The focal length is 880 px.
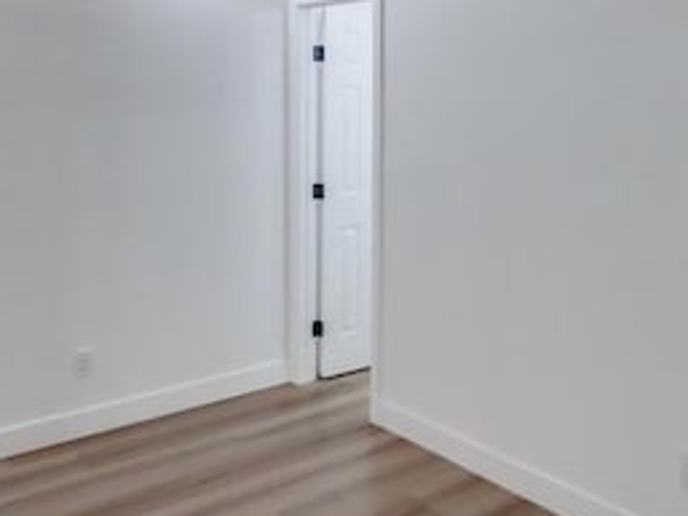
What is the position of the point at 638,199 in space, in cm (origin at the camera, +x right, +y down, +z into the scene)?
(94, -20, 286)

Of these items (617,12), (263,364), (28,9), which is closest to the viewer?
(617,12)

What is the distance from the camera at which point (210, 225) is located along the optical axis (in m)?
4.18

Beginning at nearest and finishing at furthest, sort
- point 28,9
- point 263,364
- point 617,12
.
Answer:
1. point 617,12
2. point 28,9
3. point 263,364

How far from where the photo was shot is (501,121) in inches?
129

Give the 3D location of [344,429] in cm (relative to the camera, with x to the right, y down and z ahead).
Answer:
(-1, 74, 406)

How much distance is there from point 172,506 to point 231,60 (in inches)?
78.2

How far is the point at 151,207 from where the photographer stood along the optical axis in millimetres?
3964

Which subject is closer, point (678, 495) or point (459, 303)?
point (678, 495)

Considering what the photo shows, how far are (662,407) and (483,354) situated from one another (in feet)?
2.57

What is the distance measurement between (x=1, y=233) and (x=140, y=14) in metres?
1.12

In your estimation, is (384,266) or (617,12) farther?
(384,266)

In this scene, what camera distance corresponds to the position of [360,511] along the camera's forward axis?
3331 millimetres

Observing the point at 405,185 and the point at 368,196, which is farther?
the point at 368,196

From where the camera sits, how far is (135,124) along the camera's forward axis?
3.84 metres

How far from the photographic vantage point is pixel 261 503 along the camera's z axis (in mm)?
3388

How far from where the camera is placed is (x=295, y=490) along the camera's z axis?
11.4ft

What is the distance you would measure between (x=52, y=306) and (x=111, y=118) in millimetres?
839

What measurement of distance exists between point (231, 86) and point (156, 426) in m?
1.60

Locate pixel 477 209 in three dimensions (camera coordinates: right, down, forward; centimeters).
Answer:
(52, -20, 344)

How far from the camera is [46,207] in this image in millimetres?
3669

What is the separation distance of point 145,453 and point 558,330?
5.88 feet

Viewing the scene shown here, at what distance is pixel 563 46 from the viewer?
9.88 feet
